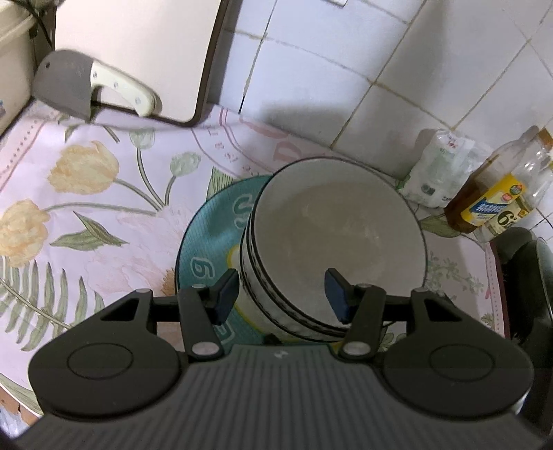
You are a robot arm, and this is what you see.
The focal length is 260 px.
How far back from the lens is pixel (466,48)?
roughly 8.0 in
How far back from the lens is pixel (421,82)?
roughly 10.5 in
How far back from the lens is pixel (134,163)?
roughly 10.3 in
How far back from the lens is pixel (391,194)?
roughly 7.2 in
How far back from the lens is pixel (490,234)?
roughly 15.6 in
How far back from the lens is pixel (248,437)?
roughly 1.4 in
